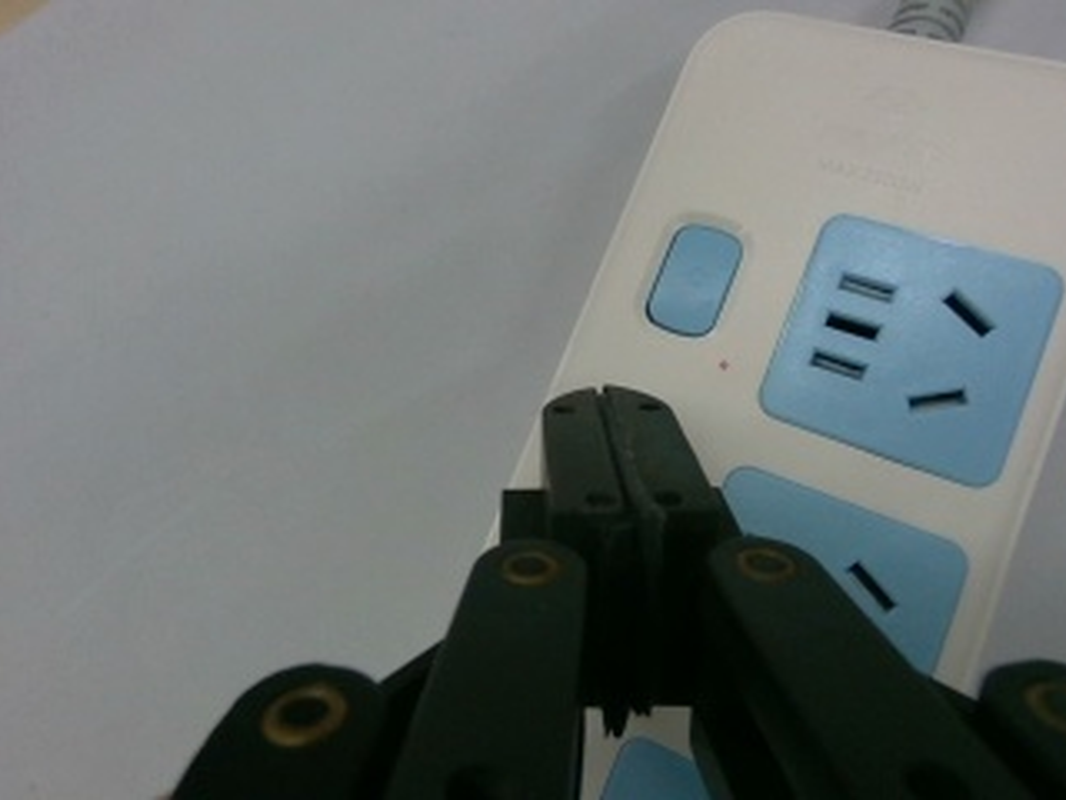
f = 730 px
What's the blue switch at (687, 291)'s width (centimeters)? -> 1.1 centimetres
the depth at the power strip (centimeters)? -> 11.0 centimetres
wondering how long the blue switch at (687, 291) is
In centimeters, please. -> 1.9 centimetres
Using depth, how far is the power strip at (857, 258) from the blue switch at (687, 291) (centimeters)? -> 2.6 centimetres
